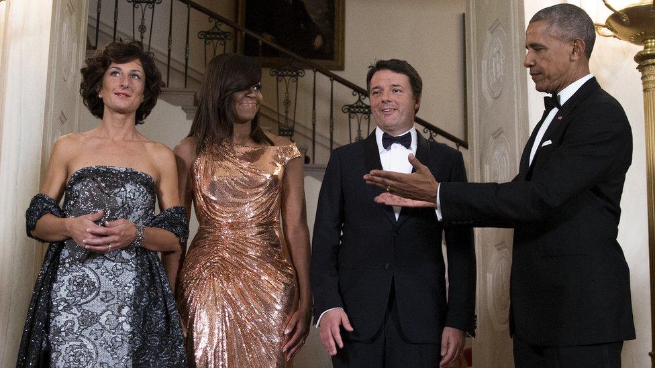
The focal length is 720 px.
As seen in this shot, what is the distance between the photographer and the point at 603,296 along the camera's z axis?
207 centimetres

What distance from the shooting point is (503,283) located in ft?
11.1

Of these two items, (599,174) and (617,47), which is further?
(617,47)

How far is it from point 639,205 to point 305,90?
19.1 feet

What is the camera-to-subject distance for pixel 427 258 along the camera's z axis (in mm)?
2564

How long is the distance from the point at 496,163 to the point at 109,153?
1864mm

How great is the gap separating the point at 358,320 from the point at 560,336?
691 millimetres

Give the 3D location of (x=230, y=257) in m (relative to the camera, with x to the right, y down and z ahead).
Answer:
(-0.38, 0.28, 2.79)

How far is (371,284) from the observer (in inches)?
99.0

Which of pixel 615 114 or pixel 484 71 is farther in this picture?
pixel 484 71

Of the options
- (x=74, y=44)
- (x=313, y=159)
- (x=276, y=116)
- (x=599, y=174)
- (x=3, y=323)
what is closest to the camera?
(x=599, y=174)

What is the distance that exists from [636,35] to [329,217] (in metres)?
1.46

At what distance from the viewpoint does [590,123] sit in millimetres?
2133

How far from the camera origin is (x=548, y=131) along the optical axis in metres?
2.28

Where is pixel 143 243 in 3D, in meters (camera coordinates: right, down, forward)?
(-0.62, 0.20, 2.44)

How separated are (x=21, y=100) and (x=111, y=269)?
3.29 ft

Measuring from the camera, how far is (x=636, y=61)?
2904 millimetres

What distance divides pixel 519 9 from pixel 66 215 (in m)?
2.19

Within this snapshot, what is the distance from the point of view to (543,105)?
10.6 feet

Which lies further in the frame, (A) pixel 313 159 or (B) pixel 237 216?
(A) pixel 313 159

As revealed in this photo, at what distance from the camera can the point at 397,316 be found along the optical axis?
8.16 ft

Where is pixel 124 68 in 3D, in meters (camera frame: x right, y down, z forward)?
(-0.76, -0.43, 2.70)

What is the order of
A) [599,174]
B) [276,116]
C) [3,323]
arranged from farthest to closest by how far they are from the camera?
[276,116], [3,323], [599,174]
